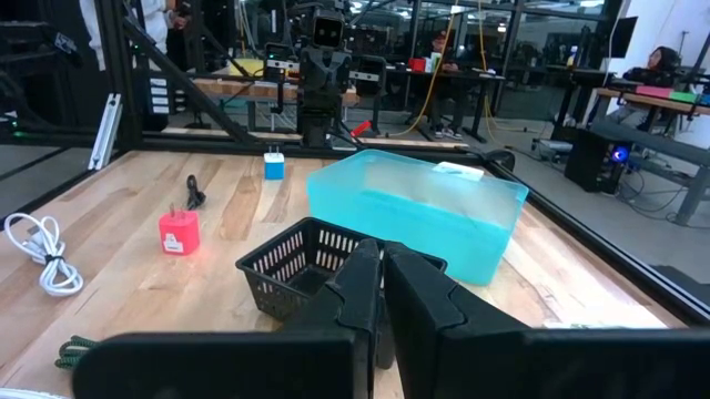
Tell me how far into the scene pixel 489,27 sits, measured from the camera.
a) 4 feet
b) 8 feet
c) 15 feet
c) 15 feet
is pixel 295,284 more distant from the lens than pixel 215,100
a) No
b) Yes
a) No
So how far is pixel 295,284 from pixel 100,217? Round it.
1 foot
How much distance separates the camera from pixel 529,21?
a) 14 feet
b) 20 feet
a) 14 feet
Pixel 100,217 or pixel 196,131, which one's closer?
a) pixel 196,131
b) pixel 100,217
b) pixel 100,217
distance camera pixel 640,197
a) 5 feet
b) 7 feet
c) 11 feet
d) 3 feet
c) 11 feet
